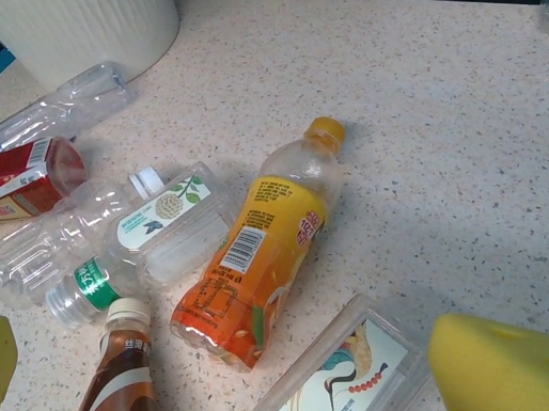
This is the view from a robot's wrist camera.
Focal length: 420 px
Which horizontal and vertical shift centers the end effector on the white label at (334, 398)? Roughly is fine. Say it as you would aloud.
right six centimetres and down twelve centimetres
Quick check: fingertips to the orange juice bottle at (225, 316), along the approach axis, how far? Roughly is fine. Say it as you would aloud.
twelve centimetres
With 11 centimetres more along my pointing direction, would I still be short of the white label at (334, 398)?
no
